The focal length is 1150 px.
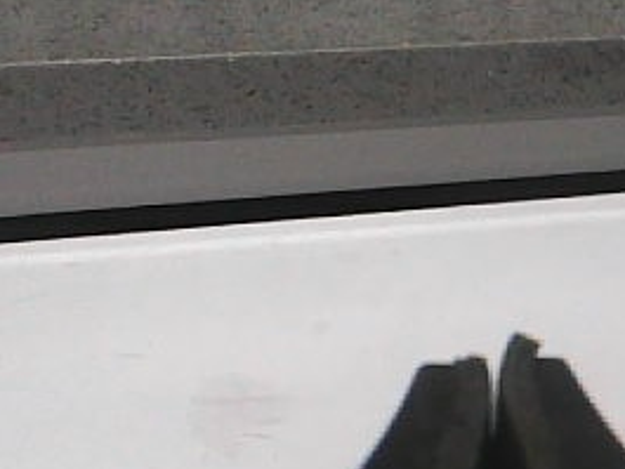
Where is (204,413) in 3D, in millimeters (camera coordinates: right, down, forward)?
(-42, 72, 484)

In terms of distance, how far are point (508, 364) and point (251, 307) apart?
417 millimetres

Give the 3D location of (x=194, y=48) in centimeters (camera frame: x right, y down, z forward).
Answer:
(-5.3, -8.5, 53.8)

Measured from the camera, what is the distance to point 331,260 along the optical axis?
562 millimetres

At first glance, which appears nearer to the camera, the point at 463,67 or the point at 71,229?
the point at 463,67

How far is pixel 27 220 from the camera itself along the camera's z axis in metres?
0.589

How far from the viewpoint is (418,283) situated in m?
0.546

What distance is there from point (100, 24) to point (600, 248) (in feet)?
0.860

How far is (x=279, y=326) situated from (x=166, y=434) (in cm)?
7.5

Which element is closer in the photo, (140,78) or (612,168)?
(140,78)

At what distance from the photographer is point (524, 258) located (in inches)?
21.97

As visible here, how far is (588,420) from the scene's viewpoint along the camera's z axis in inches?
4.11

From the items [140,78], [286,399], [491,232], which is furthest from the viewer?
[491,232]

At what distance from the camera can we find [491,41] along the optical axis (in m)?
0.537

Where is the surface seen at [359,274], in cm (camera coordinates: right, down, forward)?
(2.2, 1.9, 55.3)

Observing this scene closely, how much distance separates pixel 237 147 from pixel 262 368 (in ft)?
0.392

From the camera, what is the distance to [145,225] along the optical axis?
593 mm

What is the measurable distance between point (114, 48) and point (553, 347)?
0.239 m

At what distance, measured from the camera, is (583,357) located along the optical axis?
19.67 inches

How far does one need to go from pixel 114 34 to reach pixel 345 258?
14.9 centimetres

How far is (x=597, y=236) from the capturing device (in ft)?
1.871

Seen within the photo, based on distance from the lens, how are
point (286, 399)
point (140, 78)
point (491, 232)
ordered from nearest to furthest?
point (286, 399) → point (140, 78) → point (491, 232)

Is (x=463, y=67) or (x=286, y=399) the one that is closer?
(x=286, y=399)
